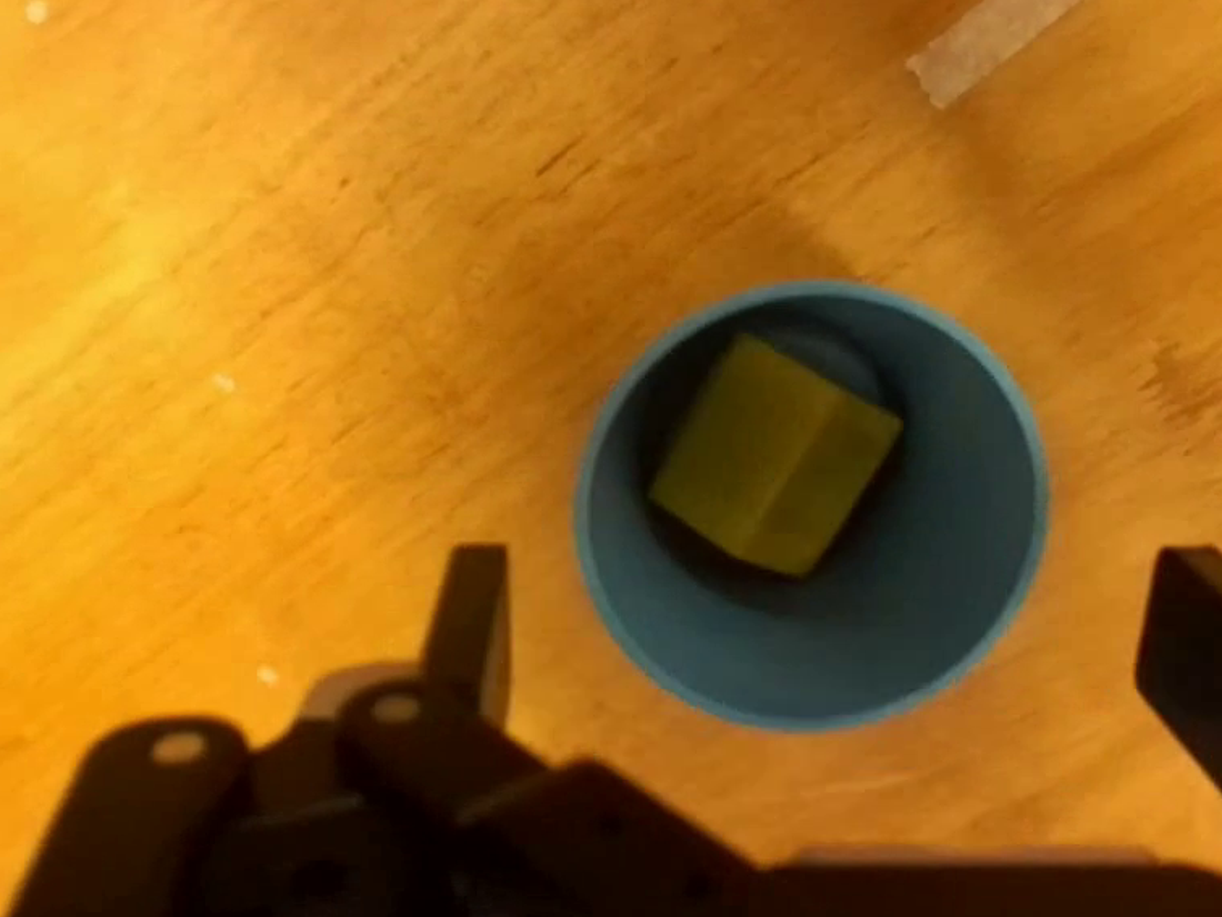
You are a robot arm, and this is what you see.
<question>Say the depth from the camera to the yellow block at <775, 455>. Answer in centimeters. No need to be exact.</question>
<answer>The camera is 24 cm from the yellow block at <775, 455>.</answer>
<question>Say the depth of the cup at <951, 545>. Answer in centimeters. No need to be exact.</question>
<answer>The camera is 22 cm from the cup at <951, 545>.</answer>
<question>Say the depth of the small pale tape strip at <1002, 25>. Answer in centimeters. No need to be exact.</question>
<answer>The camera is 25 cm from the small pale tape strip at <1002, 25>.</answer>
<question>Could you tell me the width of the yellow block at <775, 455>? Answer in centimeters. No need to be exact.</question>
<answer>Looks like 4 cm.</answer>
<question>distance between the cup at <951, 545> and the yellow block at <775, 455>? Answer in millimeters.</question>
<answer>They're about 40 mm apart.</answer>
